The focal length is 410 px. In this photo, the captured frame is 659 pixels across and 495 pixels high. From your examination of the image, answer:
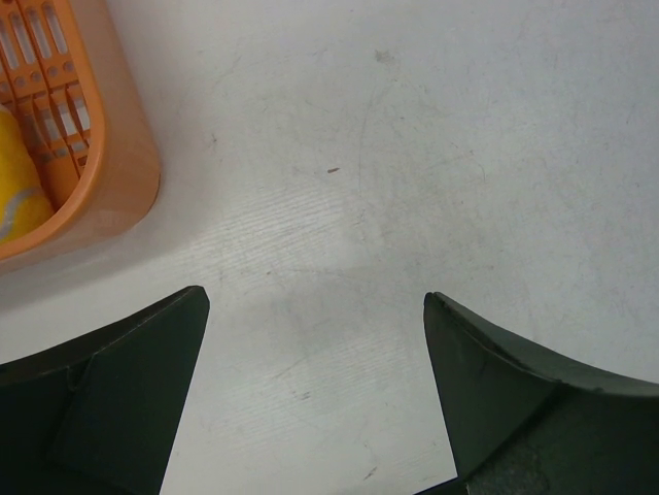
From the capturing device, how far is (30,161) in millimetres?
352

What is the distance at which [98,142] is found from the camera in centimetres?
24.2

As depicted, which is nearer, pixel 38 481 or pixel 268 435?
pixel 38 481

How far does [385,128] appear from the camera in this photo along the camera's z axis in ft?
1.38

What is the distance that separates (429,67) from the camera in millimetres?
421

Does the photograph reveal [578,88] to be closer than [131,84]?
No

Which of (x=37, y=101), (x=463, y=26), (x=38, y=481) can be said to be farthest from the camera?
(x=463, y=26)

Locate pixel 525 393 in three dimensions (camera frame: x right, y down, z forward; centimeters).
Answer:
(3.6, 2.6, 7.3)

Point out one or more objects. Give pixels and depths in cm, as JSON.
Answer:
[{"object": "orange slotted basket", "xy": [113, 155], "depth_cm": 26.1}]

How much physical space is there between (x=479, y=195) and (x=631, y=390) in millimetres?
384

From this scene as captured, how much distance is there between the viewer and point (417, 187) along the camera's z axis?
1.381 feet

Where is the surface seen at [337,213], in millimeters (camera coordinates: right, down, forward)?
(10, -39, 417)

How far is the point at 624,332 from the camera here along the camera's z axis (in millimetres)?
432

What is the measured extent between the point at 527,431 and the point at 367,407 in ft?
1.21

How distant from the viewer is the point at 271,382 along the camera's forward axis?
413mm

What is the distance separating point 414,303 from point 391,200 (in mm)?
109

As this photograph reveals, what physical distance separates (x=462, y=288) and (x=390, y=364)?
0.11m

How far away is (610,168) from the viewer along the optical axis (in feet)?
1.41
